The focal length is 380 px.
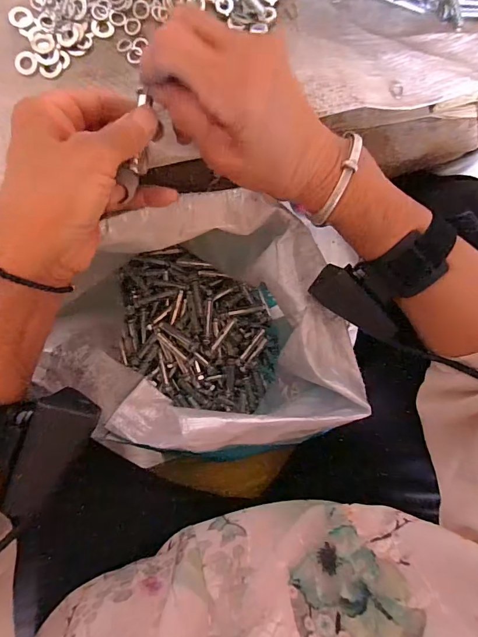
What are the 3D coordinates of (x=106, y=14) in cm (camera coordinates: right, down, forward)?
(-9.3, -21.4, 27.0)

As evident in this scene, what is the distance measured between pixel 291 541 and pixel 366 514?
5.9 cm

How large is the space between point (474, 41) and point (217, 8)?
0.21m

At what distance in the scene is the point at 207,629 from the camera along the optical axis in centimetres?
23.0

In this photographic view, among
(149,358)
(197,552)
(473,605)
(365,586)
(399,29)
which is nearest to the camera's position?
(473,605)

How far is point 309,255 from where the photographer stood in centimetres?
30.7

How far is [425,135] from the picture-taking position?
0.33m

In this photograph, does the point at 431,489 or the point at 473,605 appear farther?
the point at 431,489

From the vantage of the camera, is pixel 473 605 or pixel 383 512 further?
pixel 383 512

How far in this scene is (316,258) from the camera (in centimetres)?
30.8

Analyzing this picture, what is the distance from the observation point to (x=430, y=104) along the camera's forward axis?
12.16 inches

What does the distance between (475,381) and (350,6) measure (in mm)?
305

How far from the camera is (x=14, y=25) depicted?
26.5 cm

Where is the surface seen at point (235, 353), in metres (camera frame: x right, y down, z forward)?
(-0.004, 0.044, 0.475)

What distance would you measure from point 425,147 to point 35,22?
0.31 m

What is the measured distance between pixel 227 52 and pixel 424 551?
308 mm

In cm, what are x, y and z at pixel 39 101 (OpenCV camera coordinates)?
(-10.6, -11.6, 20.4)

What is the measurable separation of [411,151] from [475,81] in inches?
2.60

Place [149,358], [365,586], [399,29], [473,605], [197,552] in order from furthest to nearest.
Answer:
1. [149,358]
2. [399,29]
3. [197,552]
4. [365,586]
5. [473,605]

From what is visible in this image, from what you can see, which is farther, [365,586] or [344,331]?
[344,331]

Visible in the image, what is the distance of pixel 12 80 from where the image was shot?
0.26 m

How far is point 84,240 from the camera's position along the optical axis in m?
0.21

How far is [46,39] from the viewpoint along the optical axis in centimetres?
26.6
